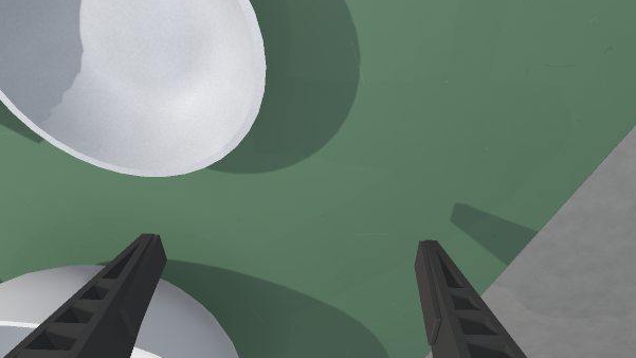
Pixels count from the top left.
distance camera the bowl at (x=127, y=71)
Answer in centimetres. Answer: Depth: 16.2 cm.
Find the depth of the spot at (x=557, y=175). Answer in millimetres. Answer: About 182 mm from the camera.
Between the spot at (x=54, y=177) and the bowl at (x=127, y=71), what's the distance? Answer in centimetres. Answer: They're about 7.5 cm apart.
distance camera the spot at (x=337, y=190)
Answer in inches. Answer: Around 7.7 in.
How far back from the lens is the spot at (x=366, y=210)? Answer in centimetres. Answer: I'd say 20.1 cm.
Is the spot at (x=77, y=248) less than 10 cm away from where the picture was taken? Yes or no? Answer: no
